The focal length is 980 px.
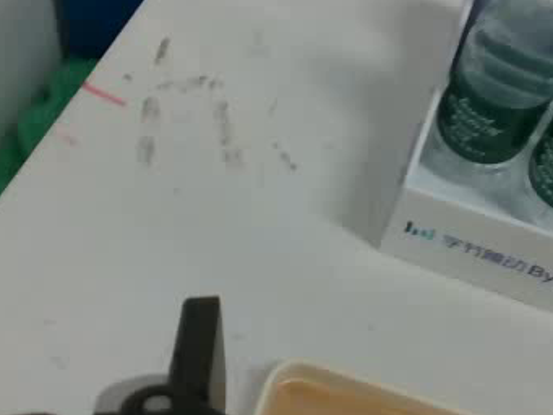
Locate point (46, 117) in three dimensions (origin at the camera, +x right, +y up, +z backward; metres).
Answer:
(-0.197, 0.077, -0.840)

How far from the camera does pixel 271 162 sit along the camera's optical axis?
62.9 centimetres

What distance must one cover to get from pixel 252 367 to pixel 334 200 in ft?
0.41

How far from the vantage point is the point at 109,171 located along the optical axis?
2.016 ft

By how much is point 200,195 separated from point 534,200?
20.6cm

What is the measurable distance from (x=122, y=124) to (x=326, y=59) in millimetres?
148

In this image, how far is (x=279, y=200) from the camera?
61.6cm

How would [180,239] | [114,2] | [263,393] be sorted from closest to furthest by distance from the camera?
[263,393], [180,239], [114,2]

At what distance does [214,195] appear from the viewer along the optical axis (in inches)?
24.15

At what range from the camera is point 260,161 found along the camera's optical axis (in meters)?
0.63

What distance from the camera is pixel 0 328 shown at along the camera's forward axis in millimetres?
559

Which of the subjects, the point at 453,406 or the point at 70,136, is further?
the point at 70,136

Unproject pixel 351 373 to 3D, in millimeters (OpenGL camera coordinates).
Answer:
(41, -92, -544)

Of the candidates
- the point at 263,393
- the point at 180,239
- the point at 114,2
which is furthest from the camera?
the point at 114,2

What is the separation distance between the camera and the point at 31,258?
58.1 cm

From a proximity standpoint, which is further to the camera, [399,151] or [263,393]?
[399,151]

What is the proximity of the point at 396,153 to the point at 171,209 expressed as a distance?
0.15m

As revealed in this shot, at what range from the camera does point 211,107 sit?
645 millimetres

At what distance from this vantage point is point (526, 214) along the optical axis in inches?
24.28

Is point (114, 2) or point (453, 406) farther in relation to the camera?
point (114, 2)

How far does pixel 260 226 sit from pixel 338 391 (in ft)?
0.38

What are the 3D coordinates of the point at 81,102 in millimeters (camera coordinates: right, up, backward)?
(-126, 68, -637)

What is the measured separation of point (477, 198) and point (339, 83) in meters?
0.12
